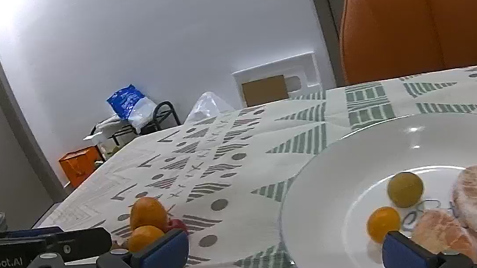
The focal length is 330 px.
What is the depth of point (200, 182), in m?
0.366
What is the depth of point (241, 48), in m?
1.751
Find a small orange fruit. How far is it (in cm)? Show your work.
Pixel: (385, 218)
Edge pixels: (369, 234), (397, 211)
Size in pixels = √((397 − 369)² + (234 − 211)²) = 36 px
Physical size ≈ 2.4 cm
Distance from the camera = focal length × physical size ÷ size in pixels = 330 × 2.4 ÷ 36 = 22.0 cm
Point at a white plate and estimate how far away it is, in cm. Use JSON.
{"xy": [331, 198], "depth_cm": 25.6}
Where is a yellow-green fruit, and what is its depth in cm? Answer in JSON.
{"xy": [405, 188], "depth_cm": 23.2}
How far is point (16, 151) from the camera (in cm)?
213.1
